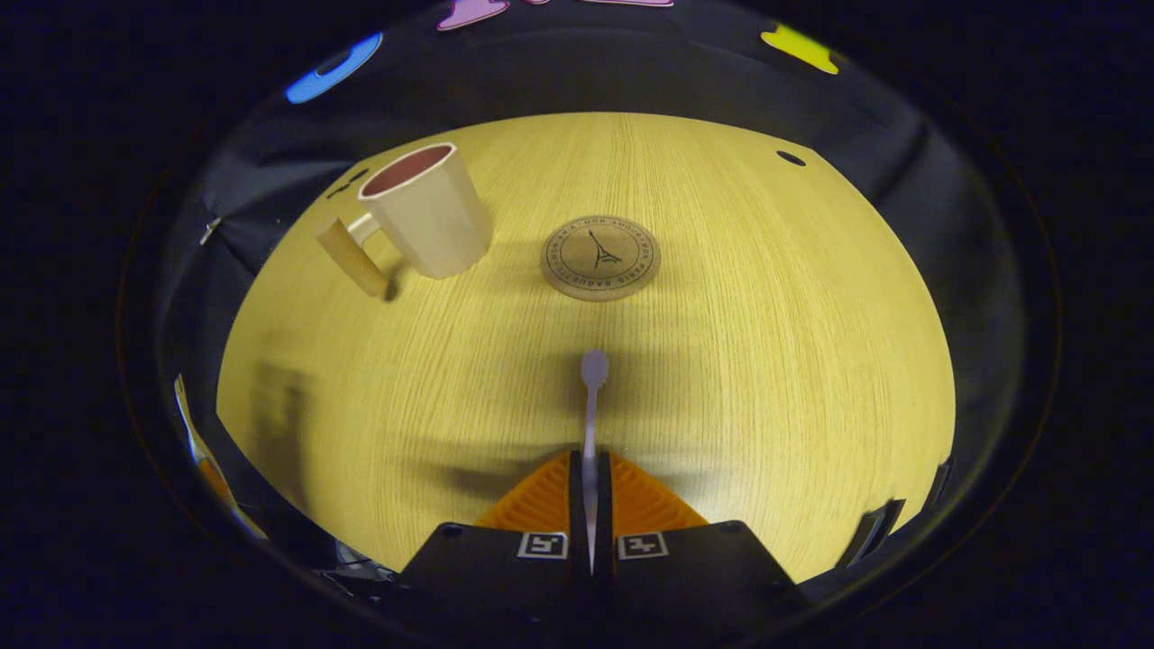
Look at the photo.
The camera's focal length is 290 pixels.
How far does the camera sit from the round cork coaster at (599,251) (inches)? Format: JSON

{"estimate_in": 8.8}

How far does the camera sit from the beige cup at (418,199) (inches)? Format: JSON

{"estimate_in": 5.9}

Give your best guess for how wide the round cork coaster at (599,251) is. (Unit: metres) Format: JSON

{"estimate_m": 0.094}

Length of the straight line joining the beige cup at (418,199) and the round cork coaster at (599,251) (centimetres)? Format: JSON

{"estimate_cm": 14.2}

